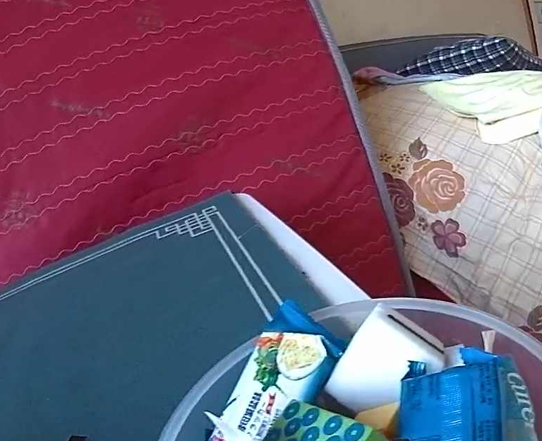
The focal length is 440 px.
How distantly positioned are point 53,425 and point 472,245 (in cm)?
82.2

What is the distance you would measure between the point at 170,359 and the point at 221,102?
519 mm

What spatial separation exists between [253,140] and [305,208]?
0.494 feet

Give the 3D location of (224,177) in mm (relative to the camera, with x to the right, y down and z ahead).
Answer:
(-77, -75, 734)

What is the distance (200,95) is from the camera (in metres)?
0.720

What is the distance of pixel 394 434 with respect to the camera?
0.166 meters

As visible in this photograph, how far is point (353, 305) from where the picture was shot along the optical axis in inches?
10.84

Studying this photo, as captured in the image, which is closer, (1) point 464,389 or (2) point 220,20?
(1) point 464,389

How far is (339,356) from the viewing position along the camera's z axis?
223 millimetres

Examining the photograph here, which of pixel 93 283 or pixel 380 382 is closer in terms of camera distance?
pixel 380 382

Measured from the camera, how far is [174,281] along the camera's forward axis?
1.400ft

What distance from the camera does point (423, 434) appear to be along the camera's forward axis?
0.151 metres

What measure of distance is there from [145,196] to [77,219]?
4.61 inches

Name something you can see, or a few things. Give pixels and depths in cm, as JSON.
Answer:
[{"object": "noodle packet", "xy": [281, 369], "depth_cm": 22.3}, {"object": "blue wipes pack", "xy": [461, 432], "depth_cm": 14.1}]

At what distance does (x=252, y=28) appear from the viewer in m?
0.751

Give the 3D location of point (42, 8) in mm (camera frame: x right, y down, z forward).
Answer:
(-381, -402, 633)

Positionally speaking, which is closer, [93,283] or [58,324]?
[58,324]

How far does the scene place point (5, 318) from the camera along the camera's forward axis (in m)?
0.455
